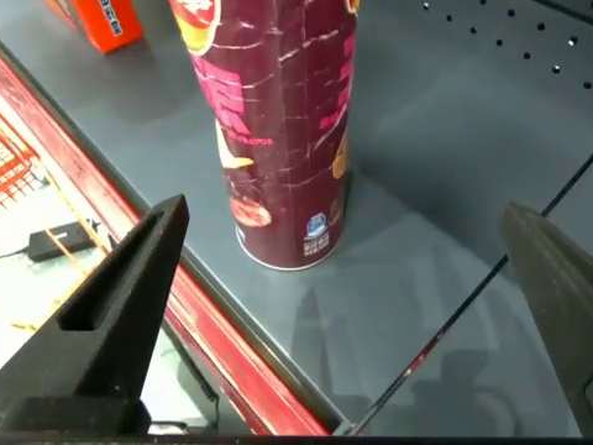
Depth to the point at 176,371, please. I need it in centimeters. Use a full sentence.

Seen from the camera, the point at 176,371 lies at a depth of 110 cm.

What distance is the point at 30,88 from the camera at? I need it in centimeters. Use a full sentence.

The distance from the camera to the point at 30,88 is 36 cm.

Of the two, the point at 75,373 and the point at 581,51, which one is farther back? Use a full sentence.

Between the point at 75,373 and the point at 581,51, the more distant from the lens is the point at 581,51.

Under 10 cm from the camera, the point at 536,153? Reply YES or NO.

NO.

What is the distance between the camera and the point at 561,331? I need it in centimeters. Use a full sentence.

The point at 561,331 has a depth from the camera of 9 cm.

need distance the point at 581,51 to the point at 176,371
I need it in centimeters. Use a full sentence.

The distance of the point at 581,51 from the point at 176,371 is about 110 cm.

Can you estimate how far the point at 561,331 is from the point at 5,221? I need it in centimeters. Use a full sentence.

The distance from the point at 5,221 to the point at 561,331 is 166 cm.

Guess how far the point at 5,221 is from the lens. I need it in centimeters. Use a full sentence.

From the lens, the point at 5,221 is about 139 cm away.

